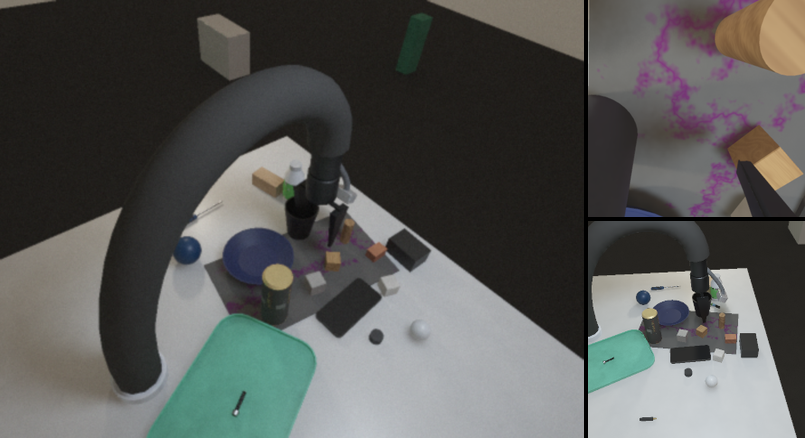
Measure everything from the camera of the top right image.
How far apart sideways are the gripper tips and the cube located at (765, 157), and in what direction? Right 0.06 m.
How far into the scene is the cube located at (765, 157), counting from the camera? About 0.10 m.
